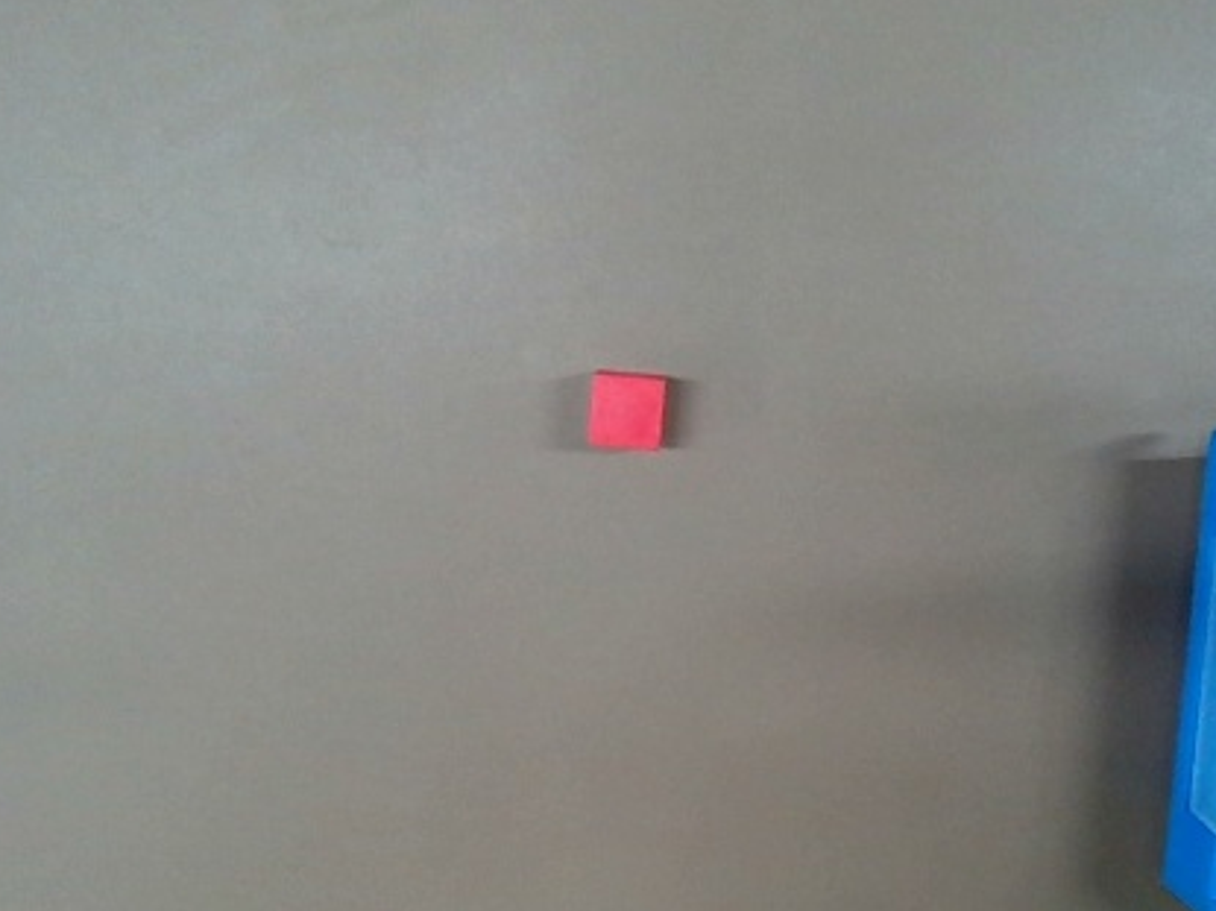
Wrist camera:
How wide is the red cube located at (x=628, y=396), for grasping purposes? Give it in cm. 3.6 centimeters
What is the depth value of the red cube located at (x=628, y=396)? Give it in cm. 55.6 centimeters
